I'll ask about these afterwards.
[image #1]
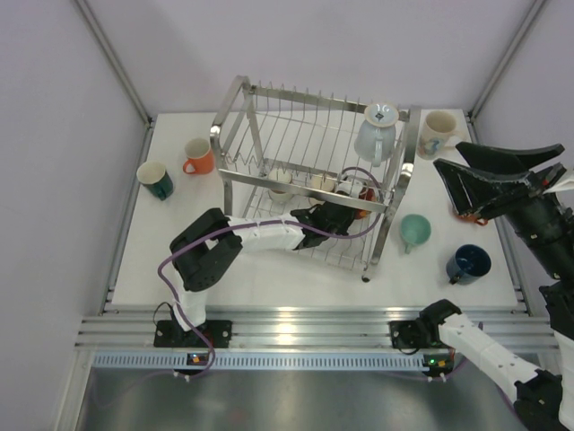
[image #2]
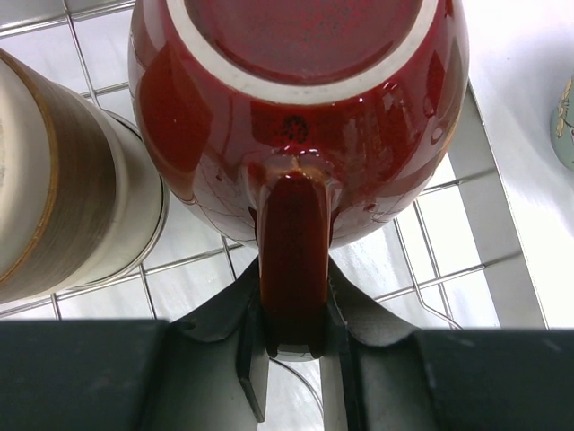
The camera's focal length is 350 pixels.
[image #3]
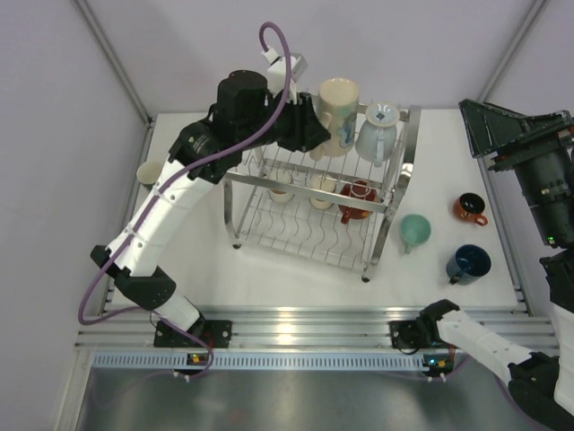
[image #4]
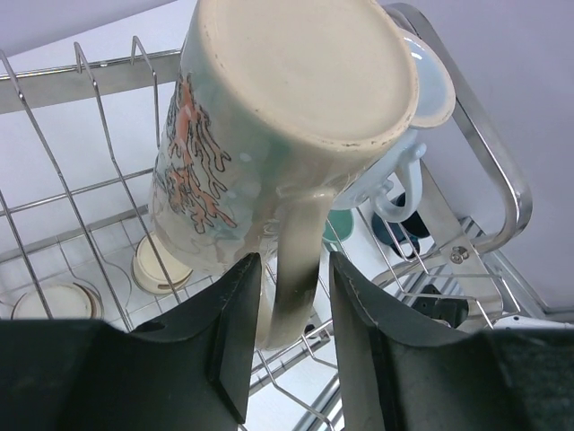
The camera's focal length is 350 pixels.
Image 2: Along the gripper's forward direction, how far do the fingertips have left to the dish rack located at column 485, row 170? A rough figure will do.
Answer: That'd be 8cm.
